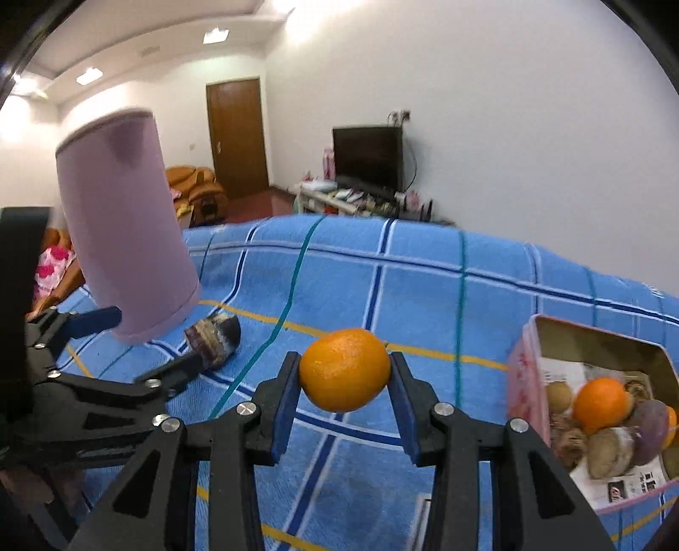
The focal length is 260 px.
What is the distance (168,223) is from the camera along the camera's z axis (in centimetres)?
21.8

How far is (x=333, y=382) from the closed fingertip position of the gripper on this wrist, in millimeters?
33

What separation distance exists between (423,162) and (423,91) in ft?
1.594

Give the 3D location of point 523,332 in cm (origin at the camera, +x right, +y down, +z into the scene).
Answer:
(14.0, 3.1, 16.4)

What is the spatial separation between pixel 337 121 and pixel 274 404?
252.8 cm

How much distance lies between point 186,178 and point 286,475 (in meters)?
3.983

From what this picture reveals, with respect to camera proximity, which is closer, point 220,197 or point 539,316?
point 539,316

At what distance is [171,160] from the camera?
3018 millimetres

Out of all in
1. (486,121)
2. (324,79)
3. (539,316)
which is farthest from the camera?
(324,79)

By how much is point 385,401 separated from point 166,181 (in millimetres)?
293

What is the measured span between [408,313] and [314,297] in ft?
0.284

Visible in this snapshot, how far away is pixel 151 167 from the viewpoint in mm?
178

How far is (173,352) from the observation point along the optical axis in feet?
0.663

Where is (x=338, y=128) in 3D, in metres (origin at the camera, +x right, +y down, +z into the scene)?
(-0.029, -1.307, 1.791)

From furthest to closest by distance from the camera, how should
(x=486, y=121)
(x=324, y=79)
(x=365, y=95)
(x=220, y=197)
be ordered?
1. (x=220, y=197)
2. (x=324, y=79)
3. (x=365, y=95)
4. (x=486, y=121)

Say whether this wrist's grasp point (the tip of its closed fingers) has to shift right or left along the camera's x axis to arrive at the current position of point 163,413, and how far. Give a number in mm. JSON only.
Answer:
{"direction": "left", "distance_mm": 82}

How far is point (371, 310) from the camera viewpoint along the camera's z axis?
22.6 cm

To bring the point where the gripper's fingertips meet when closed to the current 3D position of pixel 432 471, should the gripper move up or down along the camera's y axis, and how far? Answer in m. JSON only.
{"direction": "down", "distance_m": 0.070}

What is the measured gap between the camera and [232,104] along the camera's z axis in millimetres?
3087

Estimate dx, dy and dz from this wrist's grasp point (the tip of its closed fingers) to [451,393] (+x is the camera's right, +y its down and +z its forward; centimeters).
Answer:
(7.8, 3.7, 3.7)

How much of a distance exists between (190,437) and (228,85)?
4.698m

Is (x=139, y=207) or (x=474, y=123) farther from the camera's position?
(x=474, y=123)

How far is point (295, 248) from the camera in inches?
10.50

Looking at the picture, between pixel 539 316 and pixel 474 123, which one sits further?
pixel 474 123

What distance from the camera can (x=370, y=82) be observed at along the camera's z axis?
1496mm

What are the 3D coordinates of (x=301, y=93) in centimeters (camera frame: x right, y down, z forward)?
(-48.3, -231.9, 236.3)

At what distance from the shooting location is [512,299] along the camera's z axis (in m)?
0.204
